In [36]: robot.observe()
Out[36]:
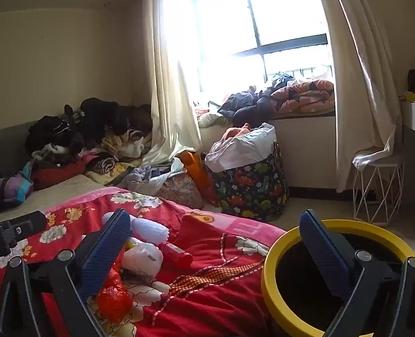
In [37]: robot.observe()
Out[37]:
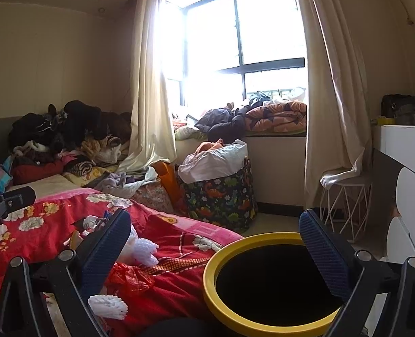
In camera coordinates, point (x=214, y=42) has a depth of 238 centimeters.
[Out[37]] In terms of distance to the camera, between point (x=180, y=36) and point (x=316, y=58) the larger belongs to point (x=180, y=36).
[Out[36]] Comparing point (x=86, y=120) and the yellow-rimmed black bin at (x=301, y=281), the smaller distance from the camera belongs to the yellow-rimmed black bin at (x=301, y=281).
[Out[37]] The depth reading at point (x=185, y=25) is 257 centimeters.
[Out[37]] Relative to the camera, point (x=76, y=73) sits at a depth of 211 centimeters.
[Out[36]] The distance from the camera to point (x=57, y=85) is 186 centimeters.
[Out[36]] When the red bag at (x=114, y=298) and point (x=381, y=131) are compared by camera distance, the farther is point (x=381, y=131).
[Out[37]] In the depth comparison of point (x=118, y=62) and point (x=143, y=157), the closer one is point (x=143, y=157).
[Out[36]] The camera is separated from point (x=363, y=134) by 100 centimeters.
